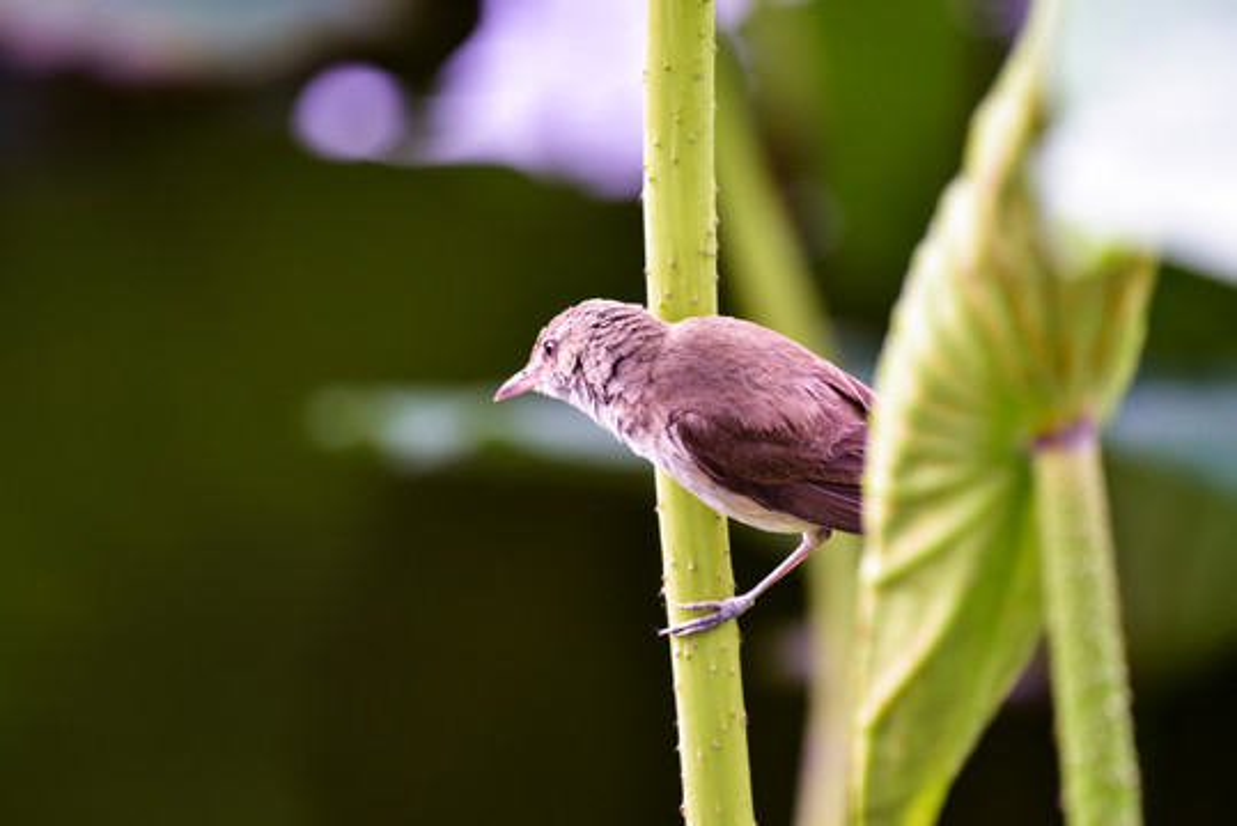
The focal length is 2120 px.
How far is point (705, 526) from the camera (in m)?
0.408
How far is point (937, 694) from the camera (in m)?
0.370
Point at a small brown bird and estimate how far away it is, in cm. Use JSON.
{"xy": [714, 421], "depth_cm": 50.1}
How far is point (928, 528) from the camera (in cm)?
35.6
